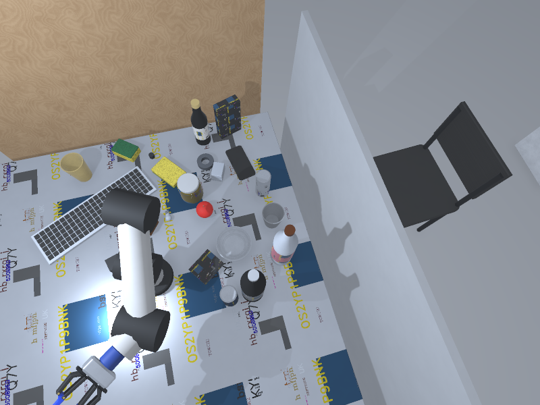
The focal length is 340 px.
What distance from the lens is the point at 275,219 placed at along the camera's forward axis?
125.7 cm

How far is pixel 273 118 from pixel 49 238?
177.0 centimetres

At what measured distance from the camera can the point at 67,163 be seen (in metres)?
1.222

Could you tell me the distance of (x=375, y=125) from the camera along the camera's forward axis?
2.589 metres

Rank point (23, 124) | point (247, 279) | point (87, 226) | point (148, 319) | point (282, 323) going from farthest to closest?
point (23, 124) → point (87, 226) → point (282, 323) → point (247, 279) → point (148, 319)

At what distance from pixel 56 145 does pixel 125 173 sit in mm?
474

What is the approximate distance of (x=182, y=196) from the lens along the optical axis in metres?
1.212

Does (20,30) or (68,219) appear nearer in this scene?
(20,30)

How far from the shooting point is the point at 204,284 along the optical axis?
1.157 metres

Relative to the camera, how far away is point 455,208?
6.059ft

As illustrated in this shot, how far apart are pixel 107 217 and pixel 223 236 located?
1.506ft

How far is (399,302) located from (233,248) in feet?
1.920

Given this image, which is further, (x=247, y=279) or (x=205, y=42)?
(x=205, y=42)

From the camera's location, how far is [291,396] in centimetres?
104.3

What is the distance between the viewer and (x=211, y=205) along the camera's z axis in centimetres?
122.5

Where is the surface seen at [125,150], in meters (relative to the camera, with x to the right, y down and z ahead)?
(-0.554, -0.198, 1.294)

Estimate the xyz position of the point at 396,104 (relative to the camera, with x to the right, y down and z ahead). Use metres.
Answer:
(1.005, -0.774, 2.674)
